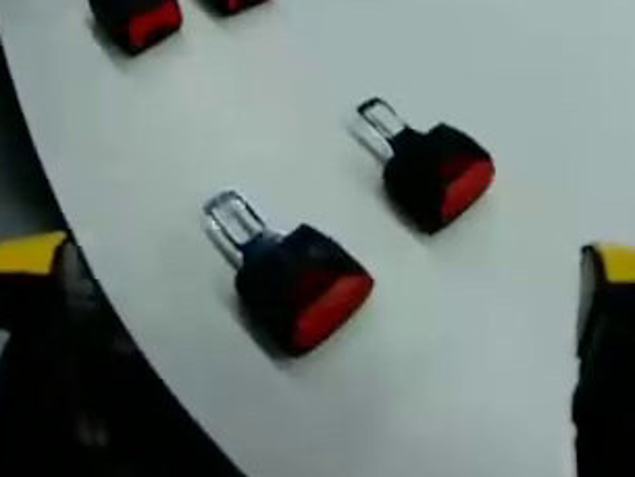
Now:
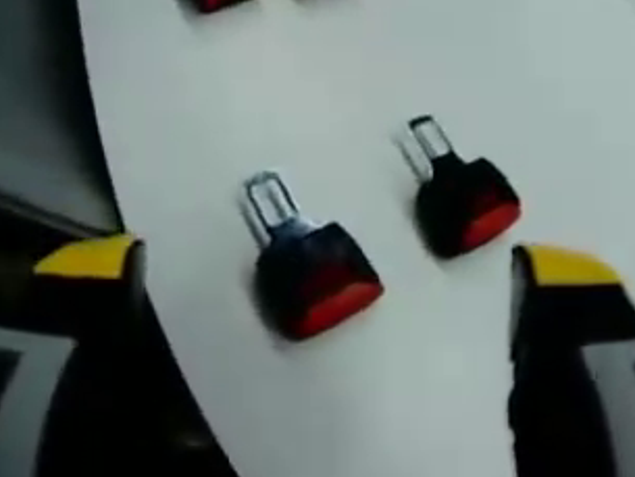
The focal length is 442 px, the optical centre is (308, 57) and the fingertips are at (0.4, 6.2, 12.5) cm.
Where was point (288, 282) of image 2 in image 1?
[272, 296]
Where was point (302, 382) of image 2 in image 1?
[315, 394]
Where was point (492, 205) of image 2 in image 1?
[463, 167]
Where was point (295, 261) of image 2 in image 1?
[275, 274]
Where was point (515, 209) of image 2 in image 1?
[488, 166]
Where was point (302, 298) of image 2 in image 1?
[292, 310]
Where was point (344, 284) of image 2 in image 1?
[331, 285]
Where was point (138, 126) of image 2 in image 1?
[88, 175]
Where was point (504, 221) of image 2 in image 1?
[481, 182]
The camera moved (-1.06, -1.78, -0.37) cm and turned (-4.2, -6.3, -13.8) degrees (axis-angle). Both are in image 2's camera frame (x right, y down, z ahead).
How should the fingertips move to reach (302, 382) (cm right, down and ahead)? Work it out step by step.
In image 1: (315, 394)
Lens distortion: large, but it mostly cancels out here
Without the rotation = (315, 394) rotated by (4.2, 6.3, 13.8) degrees = (289, 343)
Disparity in y = 343 − 382 = -39 px
Pixels from centre = 343 − 57 = 286 px
Depth = (focal length × move down − pixels from centre × move ahead) / disparity = (442 × (-1.78) − 286 × (-0.37)) / (-39) = (-786.76 − (-105.82)) / (-39) = -680.94 / (-39) = 17.5 cm
Right of the camera ≈ -0.3 cm
Down from the camera ≈ 16.0 cm
Offset = (right, down, depth) − fingertips = (-0.3, 16.0, 17.5) − (0.4, 6.2, 12.5) = (-0.7, 9.8, 5.0) cm
Between the fingers? no
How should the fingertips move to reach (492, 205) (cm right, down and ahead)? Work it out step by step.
In image 1: (463, 167)
Lens distortion: too large to triangulate
Depth by eye ≈ 21.6 cm
Right of the camera ≈ 10.0 cm
Down from the camera ≈ 8.0 cm
Offset = (right, down, depth) − fingertips = (10.0, 8.0, 21.6) − (0.4, 6.2, 12.5) = (9.6, 1.8, 9.1) cm
Between the fingers? no
